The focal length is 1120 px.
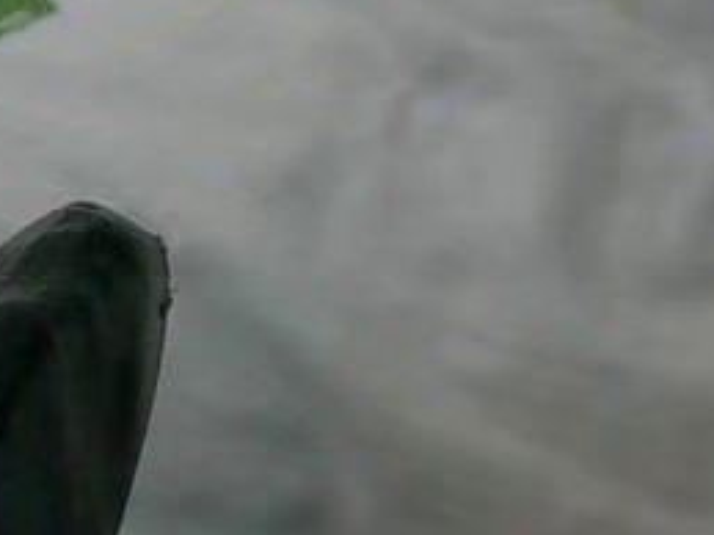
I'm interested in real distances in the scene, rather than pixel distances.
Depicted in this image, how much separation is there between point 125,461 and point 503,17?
0.195m

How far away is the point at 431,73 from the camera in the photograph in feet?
0.847

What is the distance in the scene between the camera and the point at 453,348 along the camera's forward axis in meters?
0.237

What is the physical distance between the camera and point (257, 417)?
24.6cm

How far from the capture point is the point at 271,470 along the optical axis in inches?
9.78

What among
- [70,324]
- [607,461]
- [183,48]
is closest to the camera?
[70,324]

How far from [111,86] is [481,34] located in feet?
0.286

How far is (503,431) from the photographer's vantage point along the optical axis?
0.770 feet

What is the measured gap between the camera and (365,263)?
24.2 centimetres

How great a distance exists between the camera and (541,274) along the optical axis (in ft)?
0.784

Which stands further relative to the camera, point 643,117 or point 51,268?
point 643,117

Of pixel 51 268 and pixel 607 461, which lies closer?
pixel 51 268

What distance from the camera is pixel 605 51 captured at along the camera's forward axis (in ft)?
0.866

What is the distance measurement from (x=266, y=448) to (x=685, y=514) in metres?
0.090

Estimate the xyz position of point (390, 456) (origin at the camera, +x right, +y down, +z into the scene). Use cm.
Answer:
(0.7, 4.0, 24.0)

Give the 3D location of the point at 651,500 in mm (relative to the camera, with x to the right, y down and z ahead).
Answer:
(61, 48, 231)

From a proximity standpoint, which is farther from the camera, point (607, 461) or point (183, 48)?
point (183, 48)

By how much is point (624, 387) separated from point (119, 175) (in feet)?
0.392

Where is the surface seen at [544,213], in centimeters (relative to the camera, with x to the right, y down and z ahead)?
(4.1, -1.2, 24.3)

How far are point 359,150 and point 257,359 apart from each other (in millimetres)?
51

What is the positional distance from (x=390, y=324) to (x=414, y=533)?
0.046 m

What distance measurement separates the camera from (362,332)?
0.785ft

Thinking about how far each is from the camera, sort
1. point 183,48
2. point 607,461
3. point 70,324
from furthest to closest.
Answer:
point 183,48, point 607,461, point 70,324
